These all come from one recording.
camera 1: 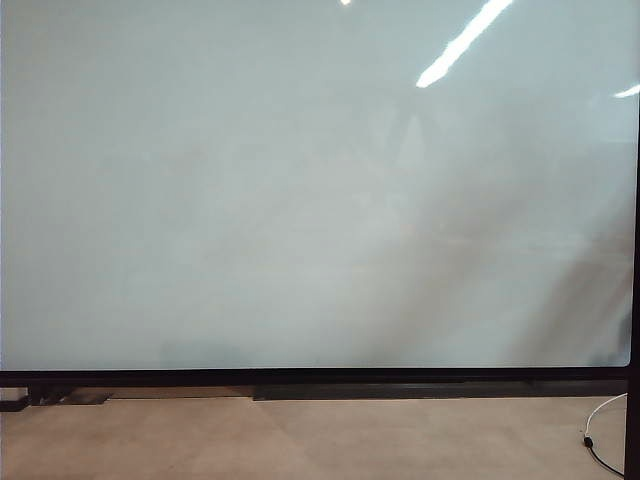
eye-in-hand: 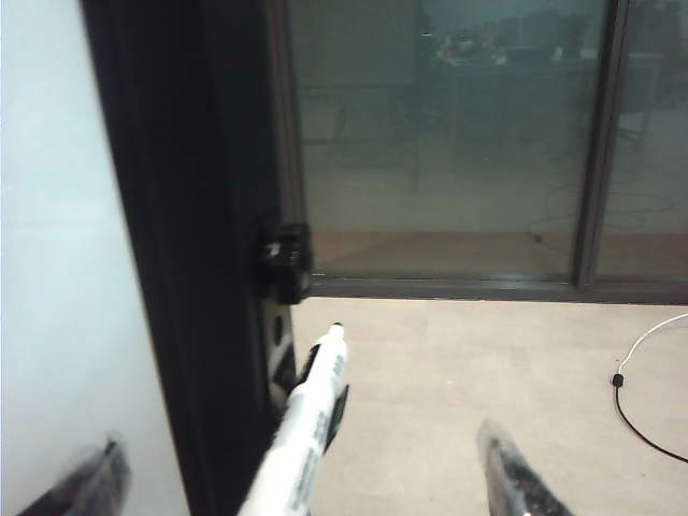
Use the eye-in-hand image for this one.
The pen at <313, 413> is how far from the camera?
0.14 meters.
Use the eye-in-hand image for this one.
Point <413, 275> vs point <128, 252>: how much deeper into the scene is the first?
1.68 meters.
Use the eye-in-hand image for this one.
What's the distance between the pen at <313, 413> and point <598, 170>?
1.86 meters.
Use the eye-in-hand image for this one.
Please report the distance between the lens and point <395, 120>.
1.60 meters.
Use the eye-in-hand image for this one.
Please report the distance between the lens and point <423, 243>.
1.77 meters.
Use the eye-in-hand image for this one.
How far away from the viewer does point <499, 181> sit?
1.70 meters.
